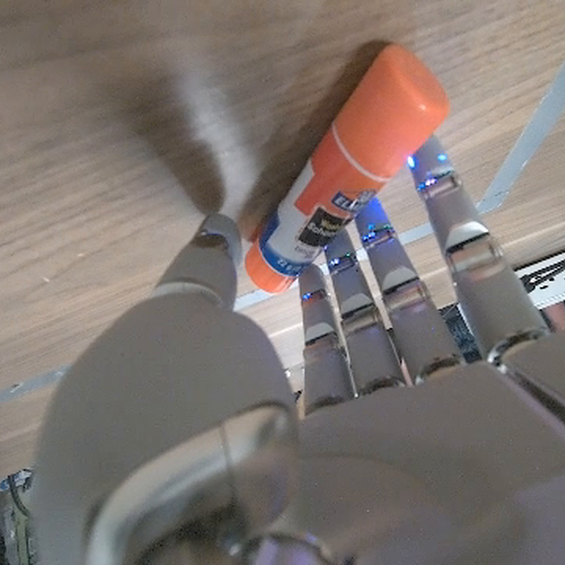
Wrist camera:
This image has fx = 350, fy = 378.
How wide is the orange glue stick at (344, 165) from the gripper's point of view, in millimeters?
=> 25 mm
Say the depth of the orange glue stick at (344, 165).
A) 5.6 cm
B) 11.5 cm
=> B) 11.5 cm
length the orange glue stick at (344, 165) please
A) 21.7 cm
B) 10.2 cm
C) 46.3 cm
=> B) 10.2 cm
